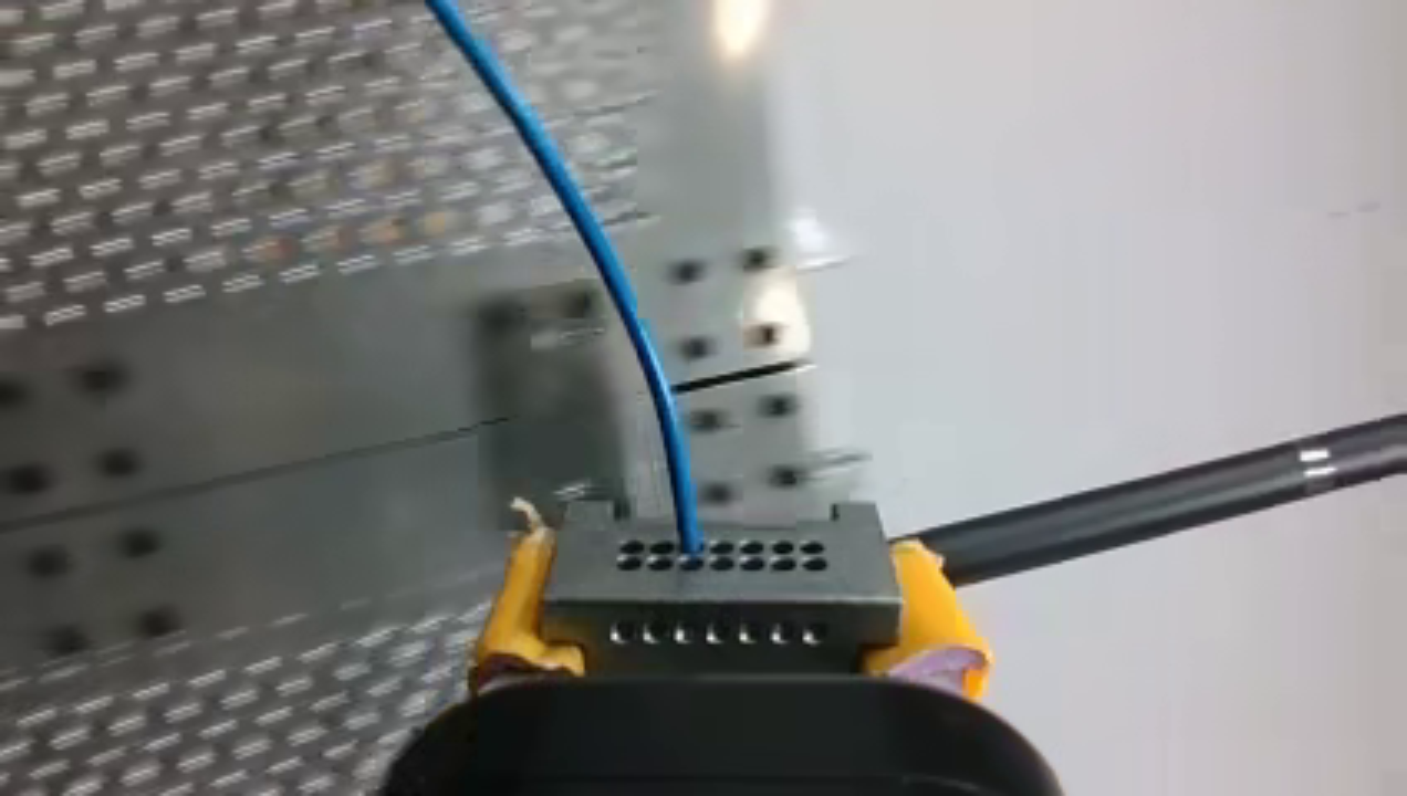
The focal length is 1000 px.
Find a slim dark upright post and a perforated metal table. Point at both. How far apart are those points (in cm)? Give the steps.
Slim dark upright post: pixel (1163, 499), depth ~ 48.2 cm
Perforated metal table: pixel (200, 167), depth ~ 35.7 cm
Gap in the image plane ~ 41.9 cm
Depth gap = 48.2 - 35.7 = 12.5 cm
Total distance = sqrt(gap in the image plane**2 + depth gap**2) = sqrt(41.9**2 + 12.5**2) = 43.7 cm
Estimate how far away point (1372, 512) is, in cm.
50.9
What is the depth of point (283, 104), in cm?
36.0
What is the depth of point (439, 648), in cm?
39.2
